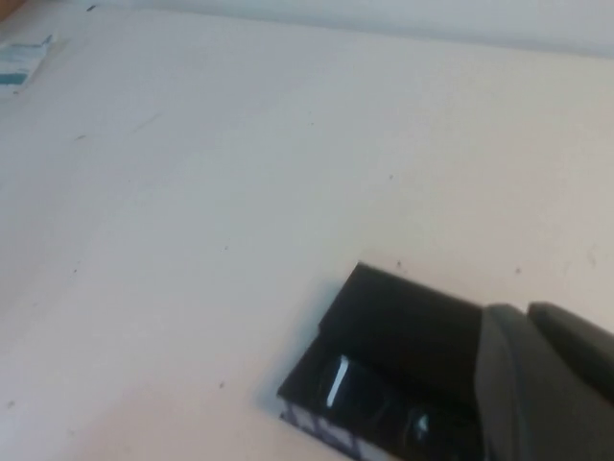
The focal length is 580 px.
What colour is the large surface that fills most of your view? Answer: It is a pale, off-white colour.
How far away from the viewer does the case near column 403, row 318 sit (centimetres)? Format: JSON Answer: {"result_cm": 44.3}
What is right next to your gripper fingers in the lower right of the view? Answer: A dark, box-like object
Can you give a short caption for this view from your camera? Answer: A black box-like object lies on a pale surface beside the grey tips of a gripper.
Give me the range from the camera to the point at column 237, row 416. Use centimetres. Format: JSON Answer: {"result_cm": 46.3}
